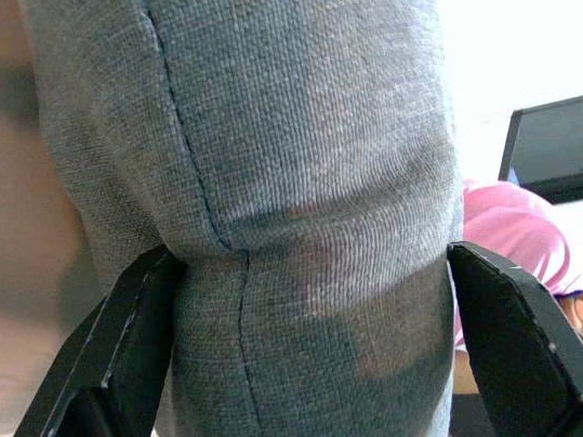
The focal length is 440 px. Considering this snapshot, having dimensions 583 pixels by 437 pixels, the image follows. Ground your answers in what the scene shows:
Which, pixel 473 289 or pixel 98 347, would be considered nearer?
pixel 98 347

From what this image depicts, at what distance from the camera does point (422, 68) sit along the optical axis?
8.4 cm

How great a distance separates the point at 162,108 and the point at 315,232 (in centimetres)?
3.3

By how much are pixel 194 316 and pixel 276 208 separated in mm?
27

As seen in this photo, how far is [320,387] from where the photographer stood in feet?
0.27

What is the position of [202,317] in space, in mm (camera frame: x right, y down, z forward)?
(-17, 19, 83)

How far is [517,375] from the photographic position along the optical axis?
81 millimetres

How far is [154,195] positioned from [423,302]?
5.7 centimetres

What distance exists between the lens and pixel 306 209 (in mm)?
77

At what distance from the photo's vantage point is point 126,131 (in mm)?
75

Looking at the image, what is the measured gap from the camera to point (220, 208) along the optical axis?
0.244 feet

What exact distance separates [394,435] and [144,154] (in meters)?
0.07

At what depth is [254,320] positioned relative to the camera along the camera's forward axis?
0.261 feet

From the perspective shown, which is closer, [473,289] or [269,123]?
[269,123]

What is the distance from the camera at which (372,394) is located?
8.5cm

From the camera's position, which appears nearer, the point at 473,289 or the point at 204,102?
the point at 204,102

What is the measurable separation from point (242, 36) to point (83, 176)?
53 millimetres

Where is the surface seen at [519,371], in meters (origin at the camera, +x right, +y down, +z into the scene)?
(0.041, 0.027, 0.080)

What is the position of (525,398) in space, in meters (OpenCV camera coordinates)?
(0.041, 0.031, 0.078)

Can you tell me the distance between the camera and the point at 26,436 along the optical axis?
0.06 metres
